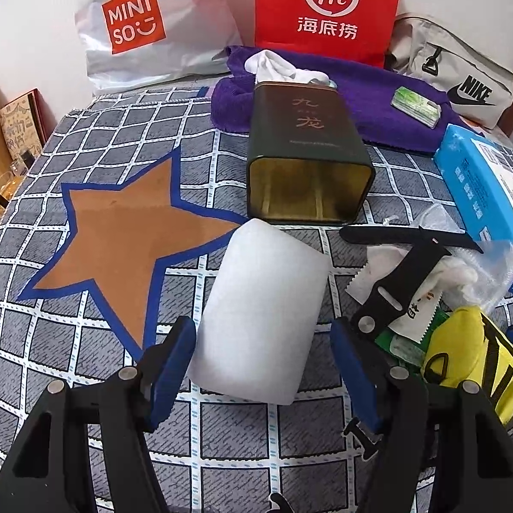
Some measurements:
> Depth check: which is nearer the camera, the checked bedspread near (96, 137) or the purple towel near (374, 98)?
The checked bedspread.
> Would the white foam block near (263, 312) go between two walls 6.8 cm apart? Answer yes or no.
Yes.
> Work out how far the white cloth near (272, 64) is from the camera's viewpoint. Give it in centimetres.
~26.7 cm.
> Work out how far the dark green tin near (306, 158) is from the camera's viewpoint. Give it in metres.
~0.142 m.
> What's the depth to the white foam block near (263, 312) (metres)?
~0.105 m.
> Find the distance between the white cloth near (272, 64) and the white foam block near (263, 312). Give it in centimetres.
~30.8 cm.
